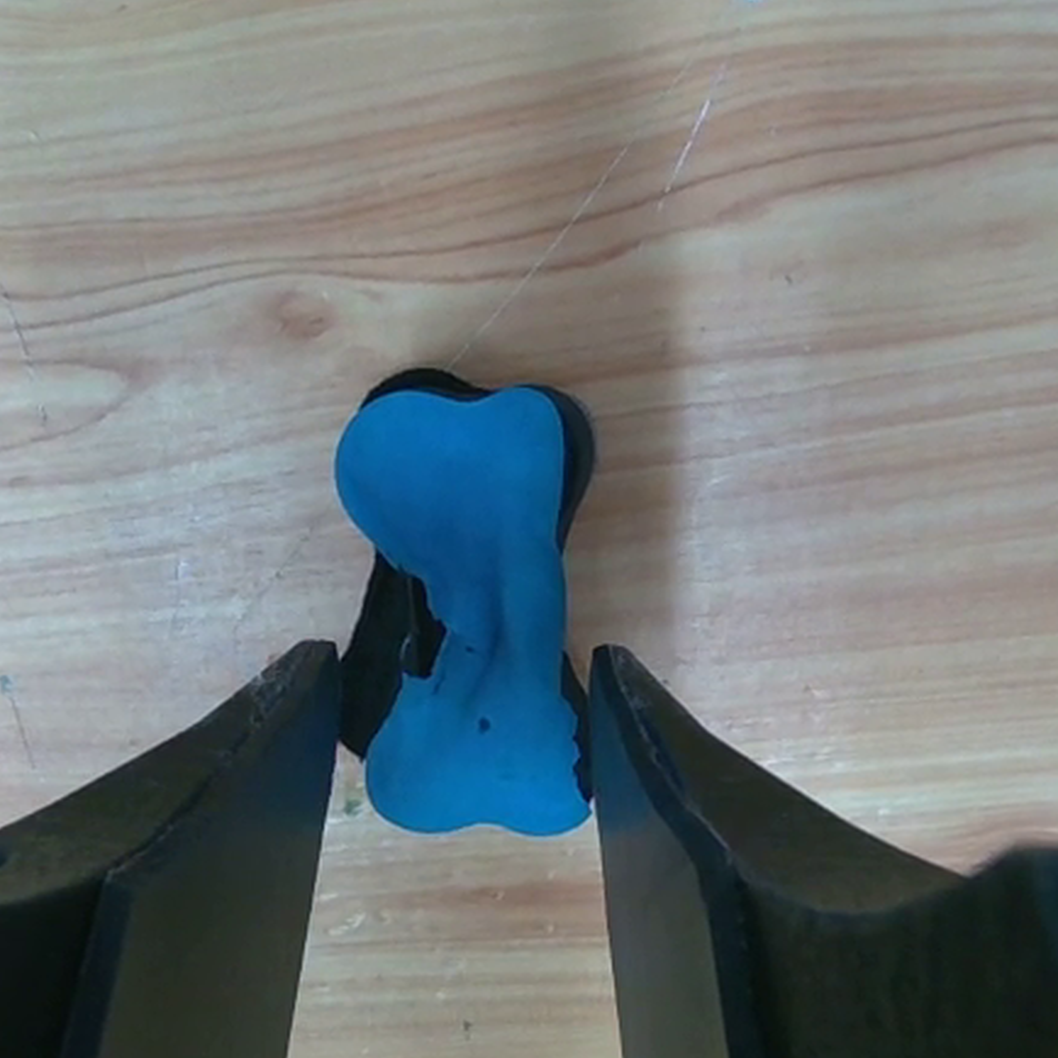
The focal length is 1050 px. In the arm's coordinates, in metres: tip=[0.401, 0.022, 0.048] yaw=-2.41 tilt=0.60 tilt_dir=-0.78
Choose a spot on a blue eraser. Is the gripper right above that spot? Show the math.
Blue eraser: pixel (469, 566)
Going straight down, the gripper lands at: (467, 650)
Gap right in the picture ≈ 0.001 m
Gap up in the picture ≈ 0.014 m
Picture right, in the arm's axes = (cos(yaw), sin(yaw)) = (cos(-2.41), sin(-2.41)) = (-0.744, -0.668)
Picture up, in the arm's axes = (-sin(yaw), cos(yaw)) = (0.668, -0.744)
Move = gap right × picture right + gap up × picture up = 0.001 × (-0.744, -0.668) + 0.014 × (0.668, -0.744) = (0.009, -0.011) m
Goal = tip + move = (0.401, 0.022) + (0.009, -0.011) = (0.410, 0.011) m
Distance to move = √(0.009² + (-0.011)²) = 0.014 m
Lined up (within 0.02 m)? 0.014 < 0.02, so yes
